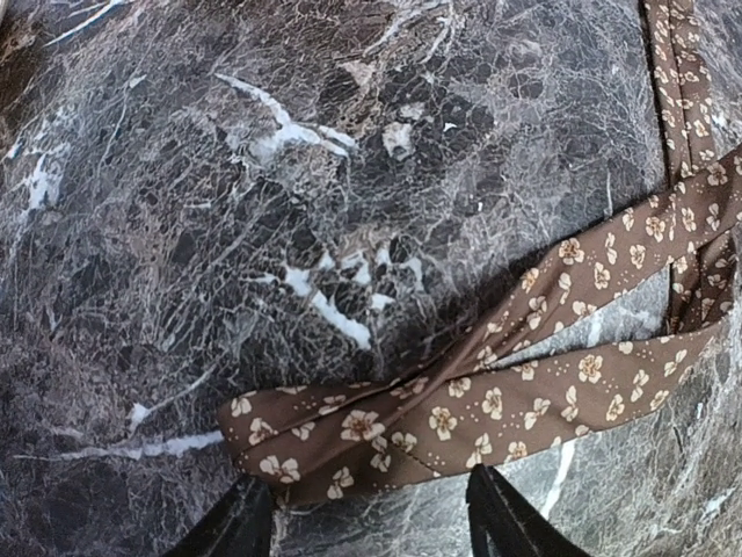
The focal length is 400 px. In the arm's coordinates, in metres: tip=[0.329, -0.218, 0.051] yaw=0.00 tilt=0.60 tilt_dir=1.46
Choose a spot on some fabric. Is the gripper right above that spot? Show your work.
Fabric: pixel (322, 443)
Spot straight below the gripper: (363, 461)
Offset right in the image ~ -0.013 m
Offset up in the image ~ 0.009 m
Image right, in the arm's axes = (cos(yaw), sin(yaw)) = (cos(0.00), sin(0.00)) = (1.000, 0.000)
Image up, in the arm's axes = (-sin(yaw), cos(yaw)) = (0.000, 1.000)
Move = offset right * image right + offset up * image up = -0.013 * (1.000, 0.000) + 0.009 * (0.000, 1.000) = (-0.013, 0.009) m
Target = tip + move = (0.329, -0.218) + (-0.013, 0.009) = (0.316, -0.209) m
Length of the move = sqrt((-0.013)**2 + 0.009**2) = 0.016 m
Lined up (within 0.02 m)? 0.016 < 0.02, so yes
